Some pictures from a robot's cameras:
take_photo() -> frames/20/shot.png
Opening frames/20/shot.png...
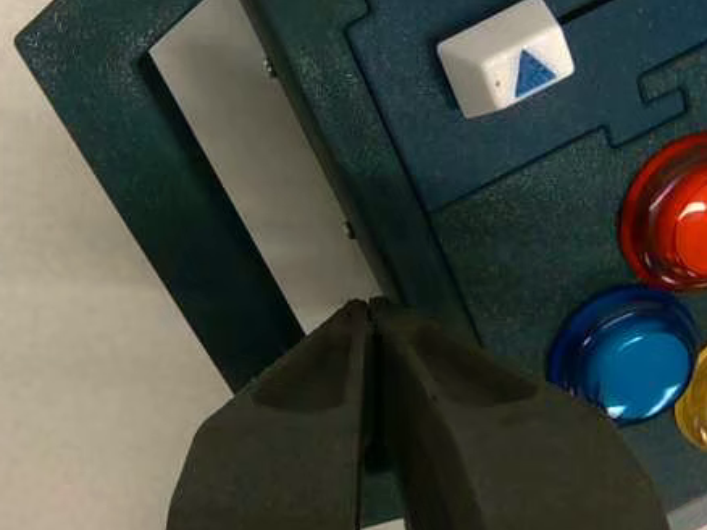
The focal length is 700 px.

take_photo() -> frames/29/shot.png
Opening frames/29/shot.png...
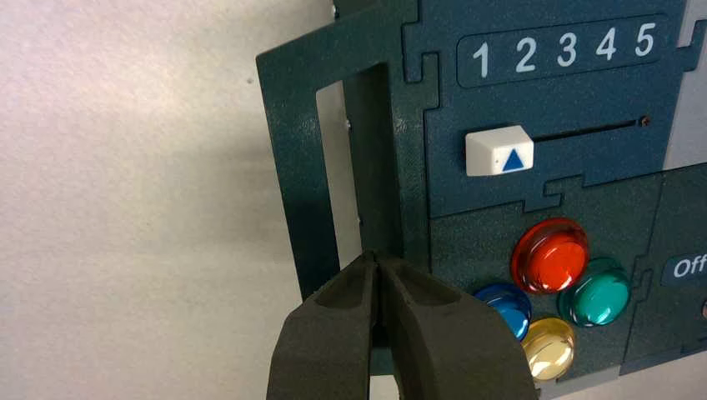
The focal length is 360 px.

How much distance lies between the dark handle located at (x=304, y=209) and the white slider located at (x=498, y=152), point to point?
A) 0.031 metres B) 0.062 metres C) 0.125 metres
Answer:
B) 0.062 metres
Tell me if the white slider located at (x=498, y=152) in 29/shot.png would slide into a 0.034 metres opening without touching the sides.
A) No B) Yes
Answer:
B) Yes
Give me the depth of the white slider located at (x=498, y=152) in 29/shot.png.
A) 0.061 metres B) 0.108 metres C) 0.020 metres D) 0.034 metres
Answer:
B) 0.108 metres
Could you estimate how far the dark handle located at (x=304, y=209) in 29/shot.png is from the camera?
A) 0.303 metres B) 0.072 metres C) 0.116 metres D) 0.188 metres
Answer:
C) 0.116 metres
